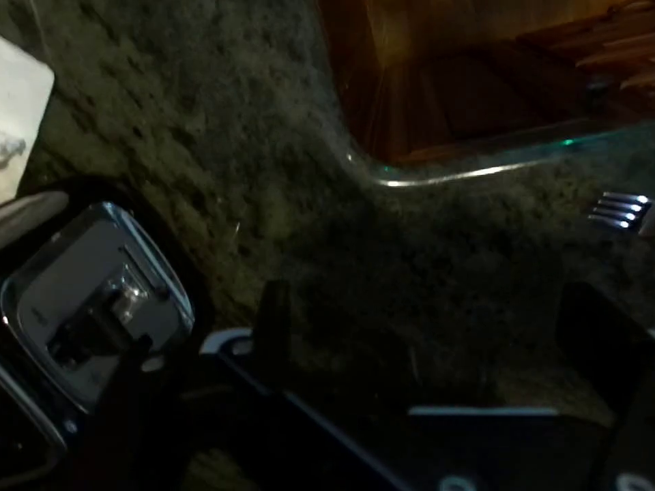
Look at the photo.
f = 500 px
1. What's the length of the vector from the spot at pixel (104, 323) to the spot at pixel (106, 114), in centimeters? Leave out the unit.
17.2
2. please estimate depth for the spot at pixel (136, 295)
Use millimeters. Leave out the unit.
384
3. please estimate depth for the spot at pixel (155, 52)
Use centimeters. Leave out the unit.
37.9
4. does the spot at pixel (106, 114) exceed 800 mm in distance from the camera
no
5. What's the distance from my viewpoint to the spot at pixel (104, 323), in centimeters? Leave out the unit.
34.9
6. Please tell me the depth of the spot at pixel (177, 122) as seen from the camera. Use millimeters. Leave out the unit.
401
